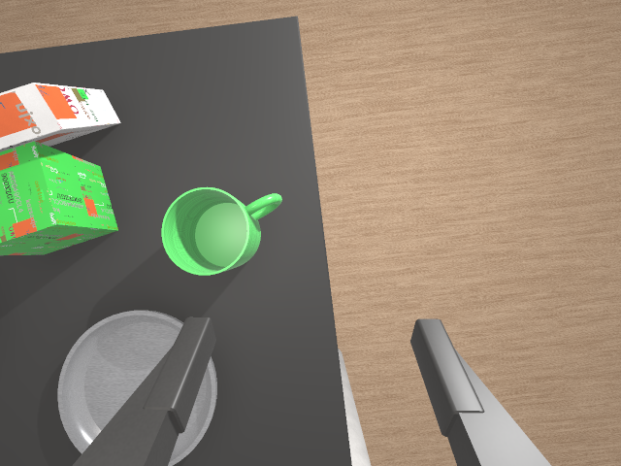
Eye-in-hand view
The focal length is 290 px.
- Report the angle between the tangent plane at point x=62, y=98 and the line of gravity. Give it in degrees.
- ~0 degrees.
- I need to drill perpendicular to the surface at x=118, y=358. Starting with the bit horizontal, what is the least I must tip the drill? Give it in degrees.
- ~90 degrees.
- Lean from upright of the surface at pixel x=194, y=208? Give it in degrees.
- ~2 degrees.
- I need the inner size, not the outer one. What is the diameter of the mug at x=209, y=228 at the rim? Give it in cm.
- ~7.9 cm.
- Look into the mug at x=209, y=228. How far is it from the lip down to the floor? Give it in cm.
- ~6.7 cm.
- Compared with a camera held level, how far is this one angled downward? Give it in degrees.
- ~86 degrees.
